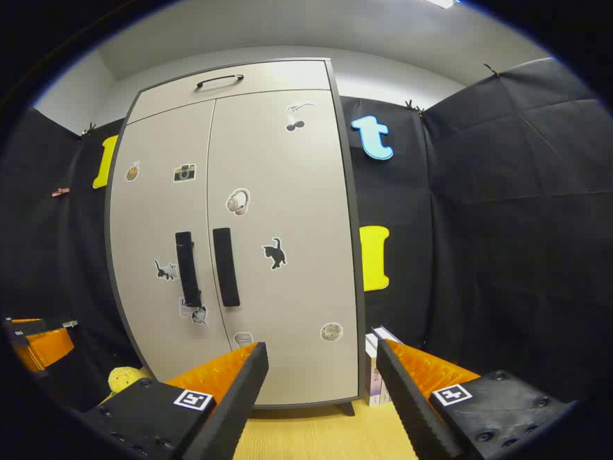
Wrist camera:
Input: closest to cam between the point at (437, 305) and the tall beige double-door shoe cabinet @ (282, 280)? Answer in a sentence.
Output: The tall beige double-door shoe cabinet @ (282, 280) is closest.
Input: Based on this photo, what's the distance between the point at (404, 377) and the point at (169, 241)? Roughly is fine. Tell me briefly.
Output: About 0.41 m, straight-line.
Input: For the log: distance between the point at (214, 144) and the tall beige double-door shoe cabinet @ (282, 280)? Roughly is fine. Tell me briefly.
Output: approx 0.31 m
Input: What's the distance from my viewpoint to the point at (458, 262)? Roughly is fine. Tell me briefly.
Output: Approximately 0.73 m.
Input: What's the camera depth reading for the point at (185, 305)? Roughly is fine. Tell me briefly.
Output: Looks like 0.35 m.
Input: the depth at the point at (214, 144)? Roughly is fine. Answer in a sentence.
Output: The depth is 0.36 m.
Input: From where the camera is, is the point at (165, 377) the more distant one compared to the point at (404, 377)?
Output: Yes
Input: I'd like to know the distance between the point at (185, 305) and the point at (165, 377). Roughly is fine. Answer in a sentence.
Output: I'd say 0.26 m.
